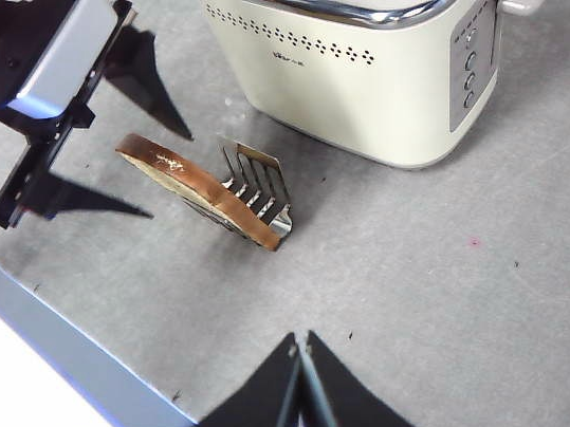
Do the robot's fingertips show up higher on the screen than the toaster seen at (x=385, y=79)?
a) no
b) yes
a
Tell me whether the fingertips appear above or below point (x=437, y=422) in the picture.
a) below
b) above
b
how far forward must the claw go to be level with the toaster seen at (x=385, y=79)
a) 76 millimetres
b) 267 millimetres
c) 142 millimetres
b
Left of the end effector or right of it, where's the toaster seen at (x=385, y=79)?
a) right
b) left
a
